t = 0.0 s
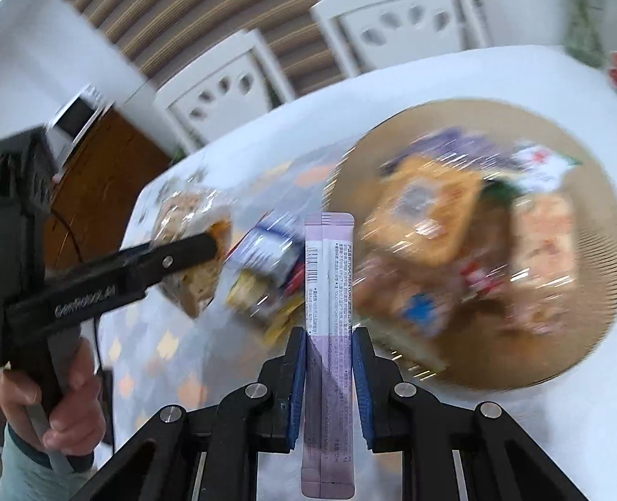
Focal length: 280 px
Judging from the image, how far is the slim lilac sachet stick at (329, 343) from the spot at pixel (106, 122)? approx. 196.3 cm
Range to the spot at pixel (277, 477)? approx. 21.3 cm
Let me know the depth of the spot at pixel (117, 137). approx. 138.6 cm
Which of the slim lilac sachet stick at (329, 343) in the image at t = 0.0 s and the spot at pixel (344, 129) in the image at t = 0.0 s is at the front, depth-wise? the slim lilac sachet stick at (329, 343) in the image at t = 0.0 s
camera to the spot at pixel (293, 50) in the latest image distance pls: approx. 137.5 cm
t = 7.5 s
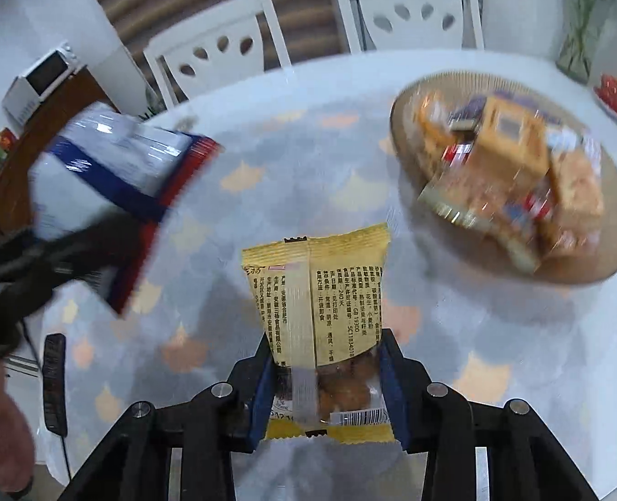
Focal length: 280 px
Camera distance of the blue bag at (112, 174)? approx. 11.6 cm
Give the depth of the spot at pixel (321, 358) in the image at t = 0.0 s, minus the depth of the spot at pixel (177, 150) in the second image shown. -3.6 cm
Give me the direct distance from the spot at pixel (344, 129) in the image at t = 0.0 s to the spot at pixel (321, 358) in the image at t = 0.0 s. approx. 38.7 cm
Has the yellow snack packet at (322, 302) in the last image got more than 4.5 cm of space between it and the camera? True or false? true
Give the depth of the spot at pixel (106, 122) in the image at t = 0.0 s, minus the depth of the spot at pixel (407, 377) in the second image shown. 122.3 cm
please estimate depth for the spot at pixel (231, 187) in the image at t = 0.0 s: approx. 47.4 cm
